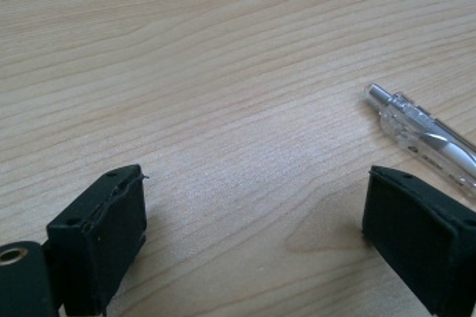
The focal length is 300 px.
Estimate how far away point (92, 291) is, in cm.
6.4
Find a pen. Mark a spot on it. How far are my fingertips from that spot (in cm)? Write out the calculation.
Where the fingertips would meet: pixel (251, 186), depth ≈ 11.4 cm
Pen: pixel (450, 155), depth ≈ 11.1 cm
Forward = object depth − fingertip depth = 11.1 − 11.4 = -0.3 cm
Right of the fingertips ≈ 7.4 cm
Down from the fingertips ≈ -1.1 cm
Total distance = √(forward² + right² + down²) = √((-0.3)² + 7.4² + (-1.1)²) = 7.5 cm
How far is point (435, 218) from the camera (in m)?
0.066
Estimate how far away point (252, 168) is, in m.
0.116
